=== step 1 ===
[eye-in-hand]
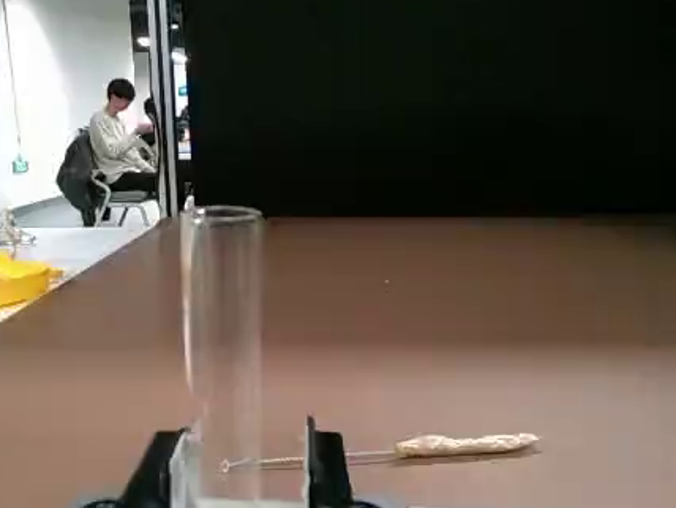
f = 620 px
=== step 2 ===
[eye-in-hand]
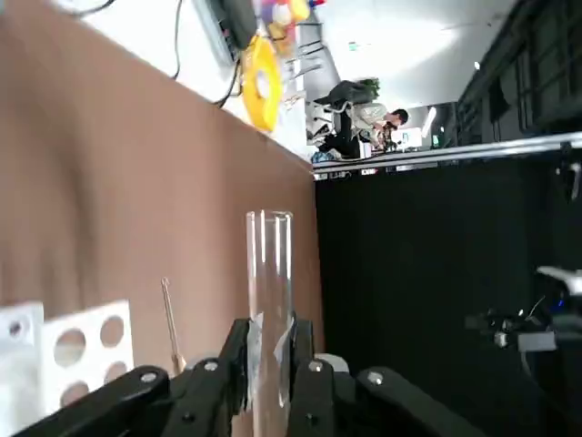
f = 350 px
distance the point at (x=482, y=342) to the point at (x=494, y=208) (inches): 18.4
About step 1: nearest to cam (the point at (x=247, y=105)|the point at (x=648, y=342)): point at (x=648, y=342)
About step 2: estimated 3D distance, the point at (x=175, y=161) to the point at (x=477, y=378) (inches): 49.5
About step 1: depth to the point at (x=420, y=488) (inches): 13.4
